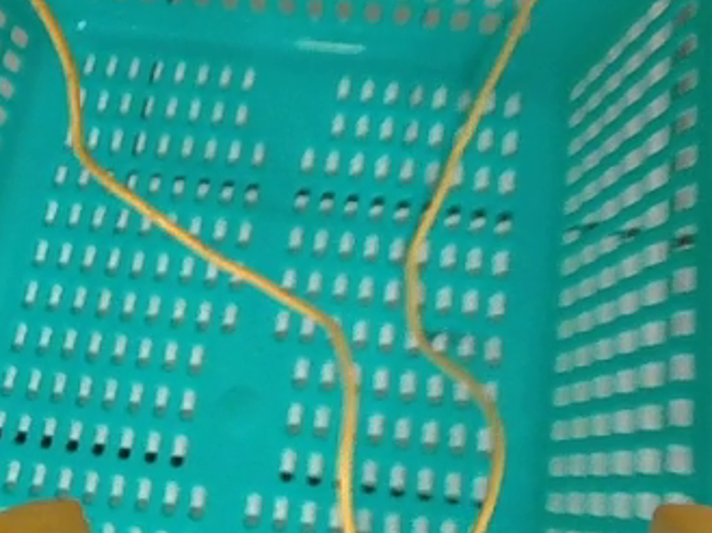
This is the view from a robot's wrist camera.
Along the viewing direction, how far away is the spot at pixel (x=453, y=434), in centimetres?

28.4 cm.

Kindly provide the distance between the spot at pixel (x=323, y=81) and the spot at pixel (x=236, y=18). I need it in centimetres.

4.0 cm.

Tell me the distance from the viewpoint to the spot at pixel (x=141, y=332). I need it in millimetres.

295 mm.

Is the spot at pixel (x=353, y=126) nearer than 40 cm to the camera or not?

Yes.

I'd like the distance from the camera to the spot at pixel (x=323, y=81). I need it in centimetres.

32.0 cm.

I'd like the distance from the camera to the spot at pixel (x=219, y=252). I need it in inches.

11.9 in.

